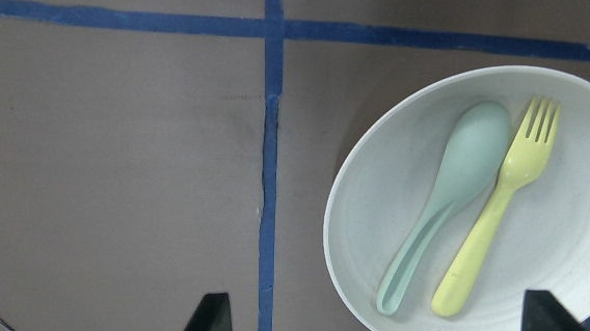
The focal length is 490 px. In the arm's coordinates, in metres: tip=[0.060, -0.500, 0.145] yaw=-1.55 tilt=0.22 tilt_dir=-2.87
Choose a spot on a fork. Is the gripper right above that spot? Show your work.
Fork: at (525, 163)
Where the gripper would land: (354, 167)
Gap right in the image ≈ 0.098 m
Gap up in the image ≈ -0.003 m
Image right, in the arm's axes = (cos(yaw), sin(yaw)) = (cos(-1.55), sin(-1.55)) = (0.021, -1.000)
Image up, in the arm's axes = (-sin(yaw), cos(yaw)) = (1.000, 0.021)
Move = gap right · image right + gap up · image up = 0.098 · (0.021, -1.000) + (-0.003) · (1.000, 0.021) = (-0.001, -0.098) m
Goal = tip + move = (0.060, -0.500) + (-0.001, -0.098) = (0.059, -0.598) m
Length of the move = √((-0.001)² + (-0.098)²) = 0.098 m
Lined up (within 0.02 m)? 0.098 ≥ 0.02, so no
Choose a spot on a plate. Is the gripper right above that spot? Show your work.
Plate: at (571, 239)
Where the gripper would land: (354, 167)
Gap right in the image ≈ 0.143 m
Gap up in the image ≈ -0.065 m
Image right, in the arm's axes = (cos(yaw), sin(yaw)) = (cos(-1.55), sin(-1.55)) = (0.021, -1.000)
Image up, in the arm's axes = (-sin(yaw), cos(yaw)) = (1.000, 0.021)
Move = gap right · image right + gap up · image up = 0.143 · (0.021, -1.000) + (-0.065) · (1.000, 0.021) = (-0.062, -0.144) m
Goal = tip + move = (0.060, -0.500) + (-0.062, -0.144) = (-0.002, -0.644) m
Length of the move = √((-0.062)² + (-0.144)²) = 0.157 m
Lined up (within 0.02 m)? 0.157 ≥ 0.02, so no
